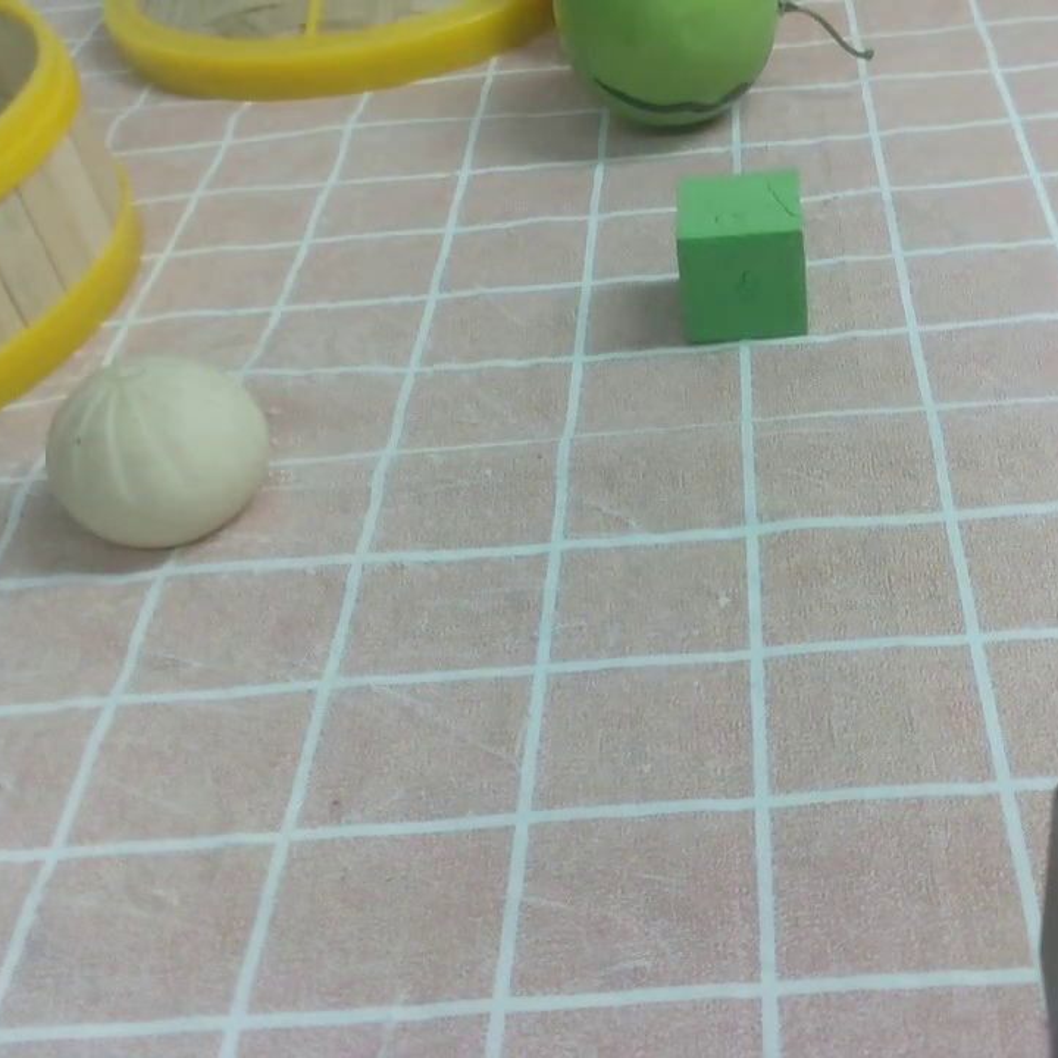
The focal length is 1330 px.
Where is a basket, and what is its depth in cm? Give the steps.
Location: (218, 49)
Opposite edges: (119, 50), (506, 50)
Apparent size = 506 − 119 = 387 px
Real size ≈ 15.8 cm
Depth = focal length × real size / apparent size = 1330 × 15.8 / 387 = 54.3 cm
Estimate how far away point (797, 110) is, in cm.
47.9
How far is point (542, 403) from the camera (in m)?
0.368
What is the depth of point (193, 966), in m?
0.252
